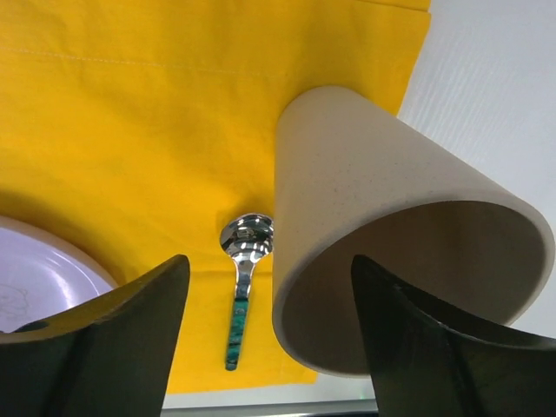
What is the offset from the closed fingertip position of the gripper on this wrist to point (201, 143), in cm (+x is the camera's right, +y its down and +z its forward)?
(-4.0, -5.9, 4.8)

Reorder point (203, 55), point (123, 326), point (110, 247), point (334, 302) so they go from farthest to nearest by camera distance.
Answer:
point (110, 247), point (203, 55), point (334, 302), point (123, 326)

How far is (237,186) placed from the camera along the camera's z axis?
0.714 ft

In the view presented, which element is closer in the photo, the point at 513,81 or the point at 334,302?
the point at 334,302

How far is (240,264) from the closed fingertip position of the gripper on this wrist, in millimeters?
106

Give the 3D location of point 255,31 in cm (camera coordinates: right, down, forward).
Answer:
(-1.1, -8.8, 16.5)

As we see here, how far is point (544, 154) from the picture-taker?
0.24 metres

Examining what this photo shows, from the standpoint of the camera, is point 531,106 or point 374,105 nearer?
point 374,105

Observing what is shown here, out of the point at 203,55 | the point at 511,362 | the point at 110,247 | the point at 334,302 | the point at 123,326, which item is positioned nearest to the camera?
the point at 511,362

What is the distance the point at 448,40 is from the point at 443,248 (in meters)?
0.12

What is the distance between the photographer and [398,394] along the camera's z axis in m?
0.09

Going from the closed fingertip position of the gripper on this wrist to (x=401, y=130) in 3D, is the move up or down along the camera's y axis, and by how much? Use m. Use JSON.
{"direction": "up", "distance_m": 0.051}

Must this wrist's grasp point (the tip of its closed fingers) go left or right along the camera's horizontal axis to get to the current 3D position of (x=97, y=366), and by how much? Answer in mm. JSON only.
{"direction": "left", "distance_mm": 35}

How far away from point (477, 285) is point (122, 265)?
22.3 cm

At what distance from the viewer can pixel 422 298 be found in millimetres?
95

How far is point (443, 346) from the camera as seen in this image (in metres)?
0.07

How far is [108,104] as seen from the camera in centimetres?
17.7

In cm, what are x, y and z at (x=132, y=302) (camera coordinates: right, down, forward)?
(-3.9, 2.5, 9.1)

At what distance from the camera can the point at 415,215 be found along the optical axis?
0.16 m

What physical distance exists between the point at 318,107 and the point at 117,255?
0.17m

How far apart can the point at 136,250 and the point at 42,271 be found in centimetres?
6.7

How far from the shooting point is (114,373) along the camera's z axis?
8.0 centimetres

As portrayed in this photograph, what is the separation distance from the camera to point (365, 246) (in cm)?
16.5

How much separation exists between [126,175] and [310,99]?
0.12 meters

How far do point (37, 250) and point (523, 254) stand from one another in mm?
252

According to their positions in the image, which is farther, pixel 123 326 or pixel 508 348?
pixel 123 326

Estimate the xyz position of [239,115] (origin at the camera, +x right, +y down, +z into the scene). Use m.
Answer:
(-0.022, -0.054, 0.190)
